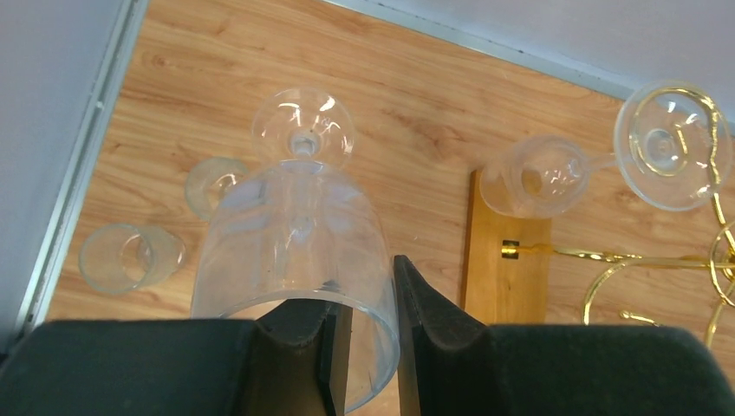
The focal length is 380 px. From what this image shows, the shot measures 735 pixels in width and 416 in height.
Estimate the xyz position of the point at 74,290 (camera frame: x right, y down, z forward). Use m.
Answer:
(-0.366, 0.096, 0.450)

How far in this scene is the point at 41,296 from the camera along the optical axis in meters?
0.452

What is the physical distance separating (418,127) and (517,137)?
0.154 meters

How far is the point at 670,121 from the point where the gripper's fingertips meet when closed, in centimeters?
17.9

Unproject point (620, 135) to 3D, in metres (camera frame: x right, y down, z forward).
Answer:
(0.129, -0.040, 0.194)

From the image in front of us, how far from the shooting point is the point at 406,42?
0.540m

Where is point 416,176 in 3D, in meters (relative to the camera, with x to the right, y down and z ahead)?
(0.060, -0.050, 0.528)

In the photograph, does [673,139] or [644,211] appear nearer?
[673,139]

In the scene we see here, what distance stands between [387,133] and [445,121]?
0.088 metres

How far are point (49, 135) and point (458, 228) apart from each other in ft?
1.755

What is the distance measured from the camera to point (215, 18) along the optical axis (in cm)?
50.1

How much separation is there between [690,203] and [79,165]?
2.006 feet

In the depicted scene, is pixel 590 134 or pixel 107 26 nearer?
pixel 107 26

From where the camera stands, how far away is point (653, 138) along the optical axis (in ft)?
0.644

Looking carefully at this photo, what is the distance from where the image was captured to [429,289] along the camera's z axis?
4.00 inches

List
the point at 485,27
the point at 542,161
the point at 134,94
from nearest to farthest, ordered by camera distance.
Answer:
the point at 542,161 < the point at 134,94 < the point at 485,27

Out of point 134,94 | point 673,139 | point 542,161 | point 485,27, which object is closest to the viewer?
point 673,139

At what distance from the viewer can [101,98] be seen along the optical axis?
0.481 m

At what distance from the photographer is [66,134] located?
0.469 m

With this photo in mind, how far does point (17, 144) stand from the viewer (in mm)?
412

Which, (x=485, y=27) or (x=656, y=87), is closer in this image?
(x=656, y=87)

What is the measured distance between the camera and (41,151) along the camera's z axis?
0.445 metres

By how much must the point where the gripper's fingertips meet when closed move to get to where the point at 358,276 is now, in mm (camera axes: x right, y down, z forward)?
(-4, 0, -39)

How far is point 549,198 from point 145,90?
0.496m

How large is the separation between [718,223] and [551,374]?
77.8 cm

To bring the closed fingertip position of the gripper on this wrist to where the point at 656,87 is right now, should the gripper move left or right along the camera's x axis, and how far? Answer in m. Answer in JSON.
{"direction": "right", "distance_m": 0.152}

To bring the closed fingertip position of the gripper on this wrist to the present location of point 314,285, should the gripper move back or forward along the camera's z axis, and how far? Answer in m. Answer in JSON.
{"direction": "back", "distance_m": 0.048}
